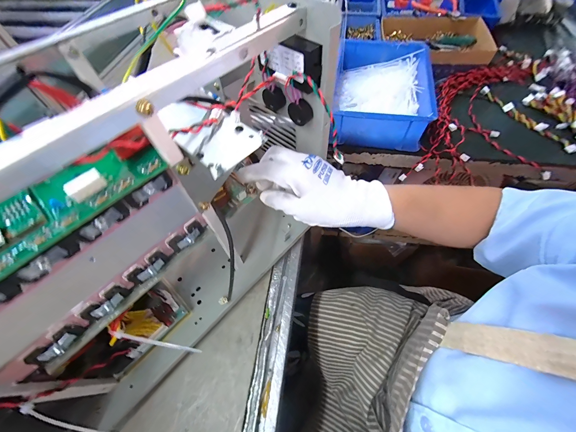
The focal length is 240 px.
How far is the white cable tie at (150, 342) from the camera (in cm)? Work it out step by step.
Opposite edges: (111, 333), (201, 351)
Actual size ≈ 9.4 cm
Size in the image = √((201 − 111)² + (351 − 333)²) = 92 px
Distance = focal length × actual size / size in the image = 240 × 9.4 / 92 = 24.5 cm
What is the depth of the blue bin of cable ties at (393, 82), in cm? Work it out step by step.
Opposite edges: (386, 41), (386, 149)
Actual size ≈ 24.6 cm
Size in the image = 149 − 41 = 108 px
Distance = focal length × actual size / size in the image = 240 × 24.6 / 108 = 54.7 cm
